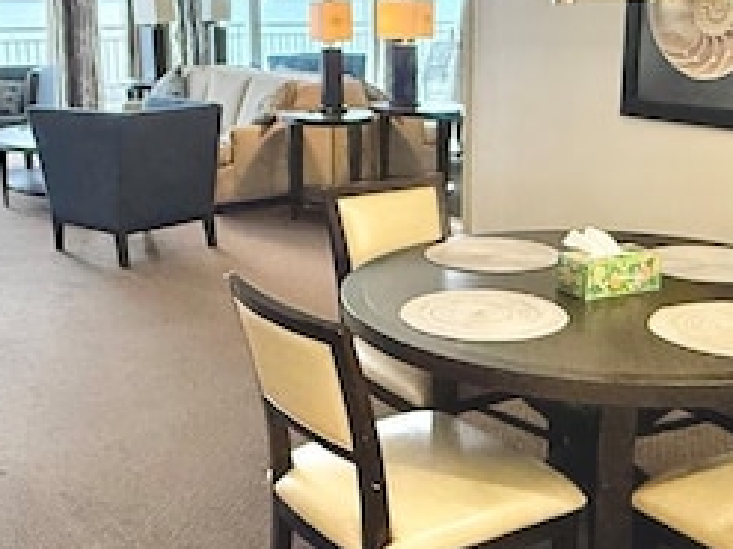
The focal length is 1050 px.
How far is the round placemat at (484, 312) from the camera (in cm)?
230.5
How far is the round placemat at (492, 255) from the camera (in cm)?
286.7
